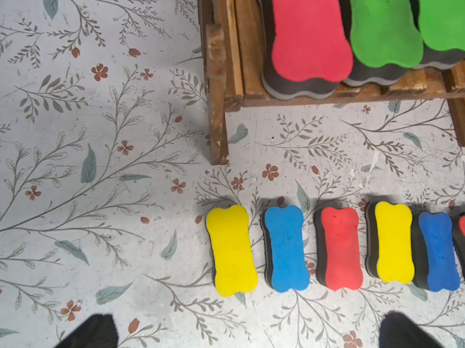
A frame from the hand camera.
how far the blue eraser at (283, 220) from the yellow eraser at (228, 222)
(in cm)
5.2 centimeters
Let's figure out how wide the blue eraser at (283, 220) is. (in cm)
3.4 centimeters
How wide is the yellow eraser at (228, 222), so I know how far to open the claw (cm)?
3.4 centimeters
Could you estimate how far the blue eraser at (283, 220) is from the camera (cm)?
26.2 centimeters
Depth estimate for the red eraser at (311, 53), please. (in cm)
12.4 centimeters
